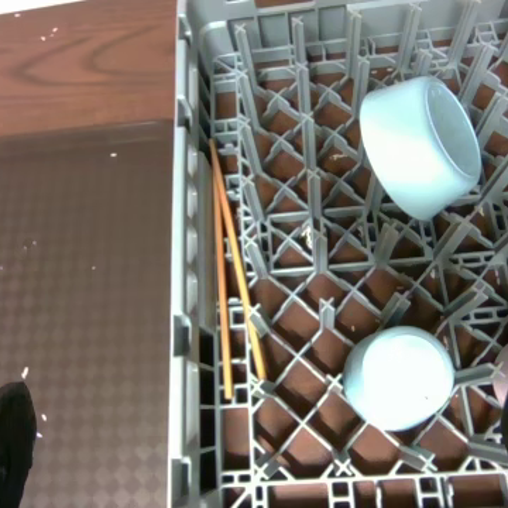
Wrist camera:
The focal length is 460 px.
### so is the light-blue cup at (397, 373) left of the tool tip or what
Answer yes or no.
no

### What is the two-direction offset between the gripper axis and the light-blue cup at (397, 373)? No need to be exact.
The gripper should go 8 centimeters to the right and 12 centimeters down.

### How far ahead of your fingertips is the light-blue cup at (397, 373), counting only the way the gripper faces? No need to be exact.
16 centimeters along the approach axis.

